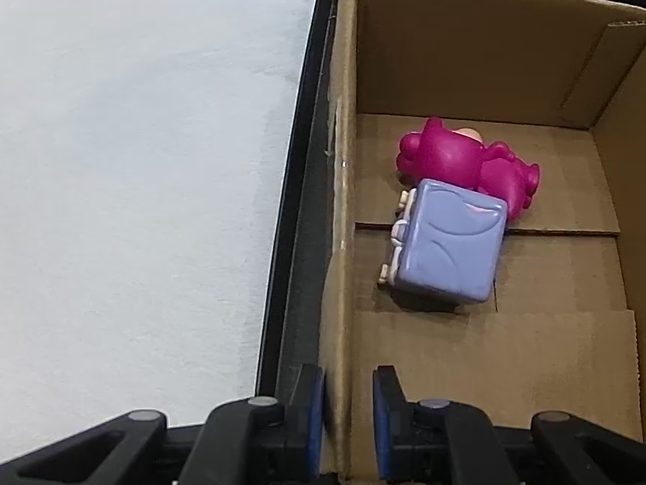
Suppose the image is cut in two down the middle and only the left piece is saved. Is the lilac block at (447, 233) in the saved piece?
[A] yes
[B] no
[B]
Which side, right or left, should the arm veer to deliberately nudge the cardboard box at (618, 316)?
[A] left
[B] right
[B]
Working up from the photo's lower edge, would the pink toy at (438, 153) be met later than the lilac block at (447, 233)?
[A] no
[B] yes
[B]
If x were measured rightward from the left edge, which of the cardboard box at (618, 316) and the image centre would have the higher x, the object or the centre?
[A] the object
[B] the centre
[A]
